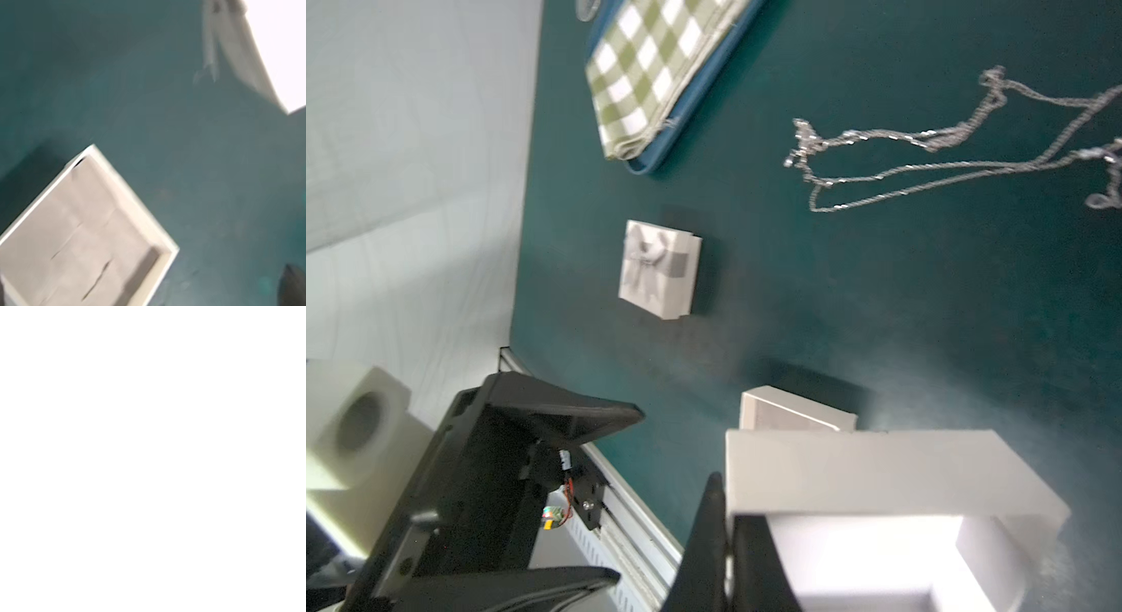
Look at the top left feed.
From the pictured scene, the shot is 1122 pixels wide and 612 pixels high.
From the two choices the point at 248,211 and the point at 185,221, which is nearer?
the point at 185,221

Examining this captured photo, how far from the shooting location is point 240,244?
29.0 cm

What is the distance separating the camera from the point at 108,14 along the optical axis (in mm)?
279

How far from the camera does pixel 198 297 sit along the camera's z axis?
261 mm

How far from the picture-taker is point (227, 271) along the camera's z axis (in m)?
0.278

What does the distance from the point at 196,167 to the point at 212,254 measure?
0.175 feet

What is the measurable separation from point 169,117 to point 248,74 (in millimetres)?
140

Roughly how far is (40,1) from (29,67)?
0.160 ft

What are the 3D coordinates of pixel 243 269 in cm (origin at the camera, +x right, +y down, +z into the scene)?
(6.0, 6.9, 28.5)

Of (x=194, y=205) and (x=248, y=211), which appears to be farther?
(x=248, y=211)

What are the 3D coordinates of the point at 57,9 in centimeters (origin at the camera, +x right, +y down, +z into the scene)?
(-6.6, -9.3, 25.7)

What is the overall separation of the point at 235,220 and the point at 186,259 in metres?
0.051

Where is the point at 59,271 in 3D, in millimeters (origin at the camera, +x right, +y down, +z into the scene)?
(-46, 51, 203)

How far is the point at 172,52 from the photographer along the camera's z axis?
0.303 m

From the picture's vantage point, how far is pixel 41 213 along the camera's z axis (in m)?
0.203

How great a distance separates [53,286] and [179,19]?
0.699 ft

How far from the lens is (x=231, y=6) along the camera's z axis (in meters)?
0.132

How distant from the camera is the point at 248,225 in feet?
0.977

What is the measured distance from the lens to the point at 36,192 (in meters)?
0.222

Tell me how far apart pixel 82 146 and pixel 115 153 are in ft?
0.073
